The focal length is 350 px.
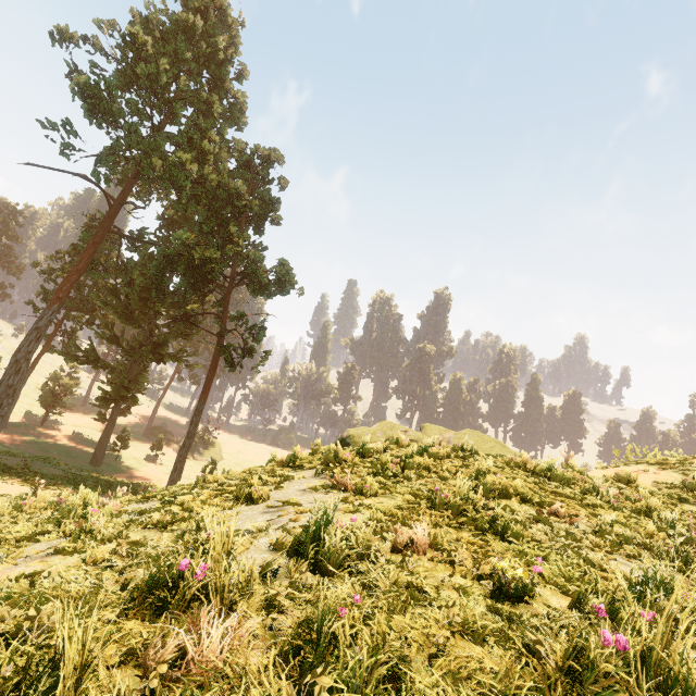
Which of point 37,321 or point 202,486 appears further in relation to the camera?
point 37,321

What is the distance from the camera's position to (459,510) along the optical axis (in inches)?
164

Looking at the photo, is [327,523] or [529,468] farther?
[529,468]

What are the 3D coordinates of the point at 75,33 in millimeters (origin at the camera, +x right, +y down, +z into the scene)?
(-19216, -22207, 24547)

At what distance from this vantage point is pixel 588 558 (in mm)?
3455

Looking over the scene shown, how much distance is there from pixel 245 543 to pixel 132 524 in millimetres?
1946

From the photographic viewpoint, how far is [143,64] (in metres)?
24.3

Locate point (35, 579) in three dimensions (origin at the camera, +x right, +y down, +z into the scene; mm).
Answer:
(-2220, 1641, 2471)

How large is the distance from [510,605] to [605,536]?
3264 millimetres

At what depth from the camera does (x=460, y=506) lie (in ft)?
13.7

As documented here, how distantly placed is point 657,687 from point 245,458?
220 feet

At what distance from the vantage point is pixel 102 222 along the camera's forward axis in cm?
2745

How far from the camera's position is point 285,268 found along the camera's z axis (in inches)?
1058

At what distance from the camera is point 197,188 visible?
96.6 feet

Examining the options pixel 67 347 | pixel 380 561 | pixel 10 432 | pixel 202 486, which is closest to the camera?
pixel 380 561

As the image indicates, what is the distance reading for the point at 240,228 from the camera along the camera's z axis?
29531 millimetres

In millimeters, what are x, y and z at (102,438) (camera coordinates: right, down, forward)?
(-23365, 8652, 33156)

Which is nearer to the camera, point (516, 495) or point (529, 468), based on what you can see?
point (516, 495)

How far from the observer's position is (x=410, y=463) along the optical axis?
6488 millimetres

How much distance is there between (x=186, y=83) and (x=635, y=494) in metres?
33.9

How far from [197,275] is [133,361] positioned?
14.9 meters

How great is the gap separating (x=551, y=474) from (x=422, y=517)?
518 cm

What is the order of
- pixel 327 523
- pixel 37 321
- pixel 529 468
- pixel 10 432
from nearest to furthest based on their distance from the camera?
pixel 327 523 < pixel 529 468 < pixel 37 321 < pixel 10 432
